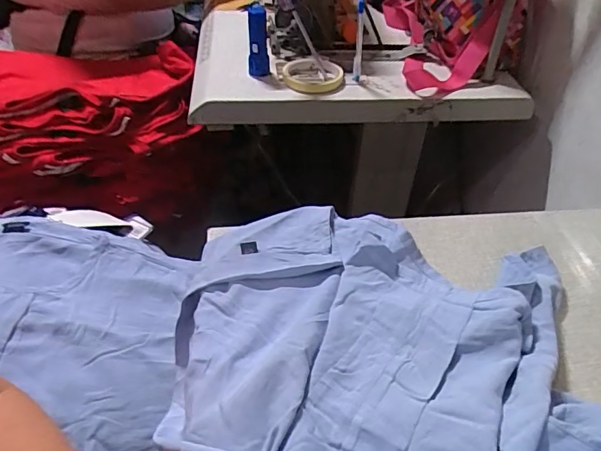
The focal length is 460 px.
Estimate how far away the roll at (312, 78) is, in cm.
71.6
